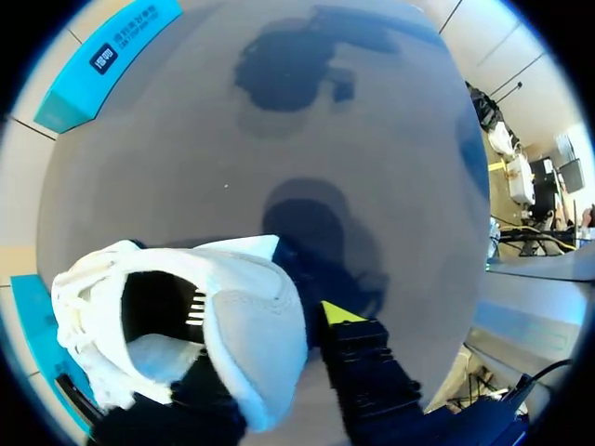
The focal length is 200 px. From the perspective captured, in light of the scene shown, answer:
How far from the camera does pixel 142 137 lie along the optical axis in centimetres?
16.1

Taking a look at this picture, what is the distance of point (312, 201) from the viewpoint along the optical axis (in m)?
0.158

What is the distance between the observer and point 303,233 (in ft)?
0.512

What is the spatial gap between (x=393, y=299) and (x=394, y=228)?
0.212ft

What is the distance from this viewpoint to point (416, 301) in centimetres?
15.3

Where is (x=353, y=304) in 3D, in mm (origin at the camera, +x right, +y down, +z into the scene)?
(49, 65, 153)

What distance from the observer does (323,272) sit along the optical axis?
154 mm

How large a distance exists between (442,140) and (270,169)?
19.9cm

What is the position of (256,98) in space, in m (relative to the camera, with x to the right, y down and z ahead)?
(-0.040, -0.130, 0.164)

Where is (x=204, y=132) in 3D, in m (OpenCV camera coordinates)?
(-0.090, -0.093, 0.161)

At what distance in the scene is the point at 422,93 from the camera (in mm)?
168

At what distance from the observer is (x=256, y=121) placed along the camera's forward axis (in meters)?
0.162

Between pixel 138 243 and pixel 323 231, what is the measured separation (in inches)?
7.24

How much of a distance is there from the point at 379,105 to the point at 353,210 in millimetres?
122

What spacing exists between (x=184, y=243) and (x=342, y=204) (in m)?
0.141

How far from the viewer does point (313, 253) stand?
0.155 meters

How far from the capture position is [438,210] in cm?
15.9

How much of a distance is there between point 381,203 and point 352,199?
0.027 meters
